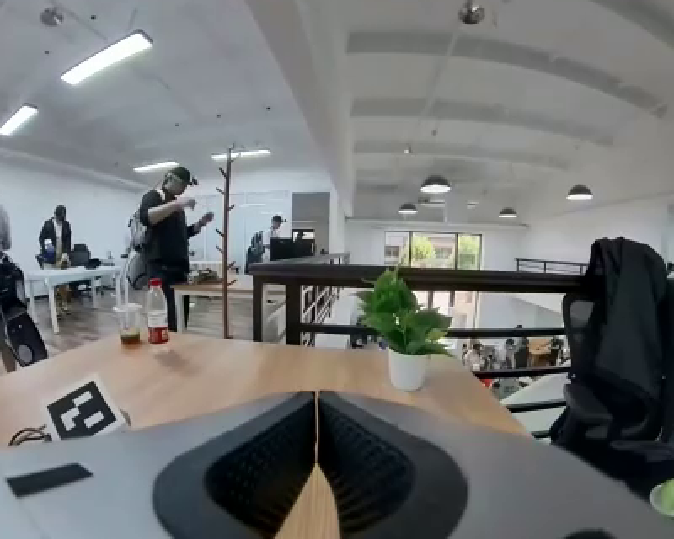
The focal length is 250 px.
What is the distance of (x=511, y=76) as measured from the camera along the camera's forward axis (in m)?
2.948

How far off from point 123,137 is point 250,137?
311.8cm

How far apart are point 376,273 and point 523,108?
17.125 ft

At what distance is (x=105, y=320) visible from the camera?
9.791 feet

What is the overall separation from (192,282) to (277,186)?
452.8cm

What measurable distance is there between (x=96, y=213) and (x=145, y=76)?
3.794m

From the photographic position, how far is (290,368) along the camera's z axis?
2.202ft

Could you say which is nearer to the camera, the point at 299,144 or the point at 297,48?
the point at 297,48

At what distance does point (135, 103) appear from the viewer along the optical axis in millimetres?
3380

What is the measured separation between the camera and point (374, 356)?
77.7 centimetres

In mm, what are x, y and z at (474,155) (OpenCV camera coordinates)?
(3358, -2736, 5576)

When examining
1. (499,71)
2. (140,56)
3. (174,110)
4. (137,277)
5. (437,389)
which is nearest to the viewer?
(437,389)

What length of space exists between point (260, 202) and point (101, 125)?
408.3cm

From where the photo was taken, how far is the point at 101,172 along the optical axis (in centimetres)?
439.8

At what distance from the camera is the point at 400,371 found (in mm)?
572

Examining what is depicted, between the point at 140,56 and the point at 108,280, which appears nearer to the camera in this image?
the point at 140,56

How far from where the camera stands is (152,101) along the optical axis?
11.371 feet

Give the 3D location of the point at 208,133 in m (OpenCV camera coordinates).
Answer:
(-2.976, -3.209, 5.135)

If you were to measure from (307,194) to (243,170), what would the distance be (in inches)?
72.19

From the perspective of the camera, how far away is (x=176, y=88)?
3254mm

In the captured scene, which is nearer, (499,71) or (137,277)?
(137,277)

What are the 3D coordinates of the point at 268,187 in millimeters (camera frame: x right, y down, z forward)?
(-1669, -2032, 6006)

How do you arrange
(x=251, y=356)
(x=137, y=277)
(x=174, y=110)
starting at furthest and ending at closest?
(x=174, y=110), (x=137, y=277), (x=251, y=356)
